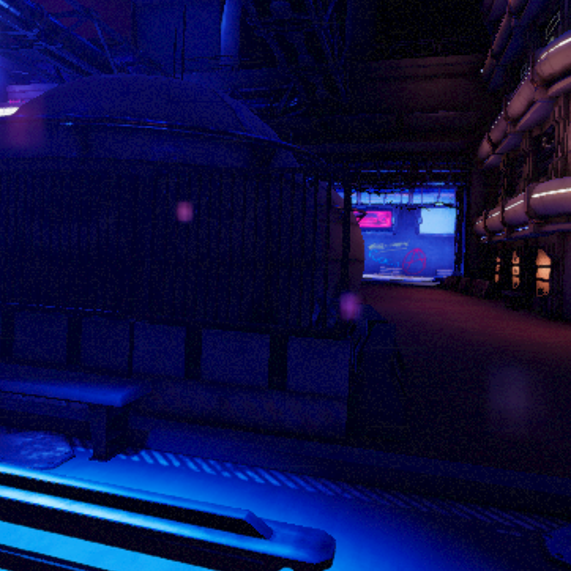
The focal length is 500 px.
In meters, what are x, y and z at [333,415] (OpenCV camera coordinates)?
(0.48, 1.32, 5.33)

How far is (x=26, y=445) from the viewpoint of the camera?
4868 mm

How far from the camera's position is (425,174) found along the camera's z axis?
37379 millimetres

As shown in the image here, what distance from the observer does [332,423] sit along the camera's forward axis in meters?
5.33

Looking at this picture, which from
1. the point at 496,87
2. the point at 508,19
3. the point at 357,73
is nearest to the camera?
the point at 508,19

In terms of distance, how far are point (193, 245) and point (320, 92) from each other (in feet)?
73.5

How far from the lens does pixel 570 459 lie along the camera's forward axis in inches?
204

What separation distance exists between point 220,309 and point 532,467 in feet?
15.4

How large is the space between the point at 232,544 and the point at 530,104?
897 inches

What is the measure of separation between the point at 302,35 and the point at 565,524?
787 inches

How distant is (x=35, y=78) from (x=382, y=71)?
107 feet

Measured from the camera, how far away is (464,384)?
7993mm

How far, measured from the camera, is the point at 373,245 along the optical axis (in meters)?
54.5

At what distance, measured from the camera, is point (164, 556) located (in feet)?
3.64

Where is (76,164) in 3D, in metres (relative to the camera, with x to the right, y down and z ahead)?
(-3.20, -1.85, 7.41)

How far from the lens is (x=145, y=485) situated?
430 centimetres

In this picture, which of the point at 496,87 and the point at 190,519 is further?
the point at 496,87

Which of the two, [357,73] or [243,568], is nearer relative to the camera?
[243,568]

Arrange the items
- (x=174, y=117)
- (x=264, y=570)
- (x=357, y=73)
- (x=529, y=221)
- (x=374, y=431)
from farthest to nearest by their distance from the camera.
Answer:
(x=357, y=73) > (x=529, y=221) > (x=174, y=117) > (x=374, y=431) > (x=264, y=570)

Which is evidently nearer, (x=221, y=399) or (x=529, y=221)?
(x=221, y=399)

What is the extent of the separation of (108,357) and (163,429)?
1316mm

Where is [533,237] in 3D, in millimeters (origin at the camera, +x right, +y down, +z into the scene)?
(10305, -2092, 21682)

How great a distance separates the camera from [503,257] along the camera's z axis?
27424 mm
